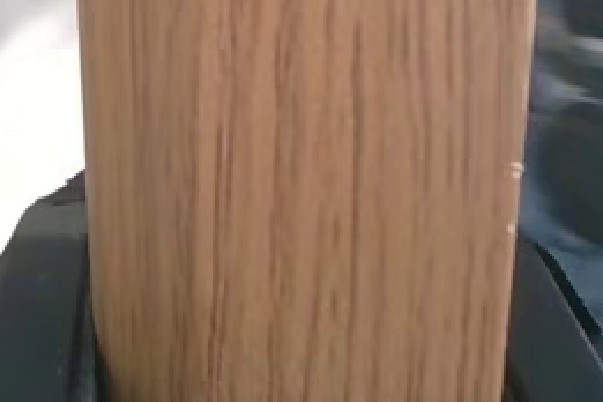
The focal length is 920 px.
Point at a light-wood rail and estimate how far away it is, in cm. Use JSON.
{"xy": [308, 98], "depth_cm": 5.7}
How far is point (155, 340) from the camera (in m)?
0.06
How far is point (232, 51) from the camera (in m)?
0.06
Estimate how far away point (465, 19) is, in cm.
5.8
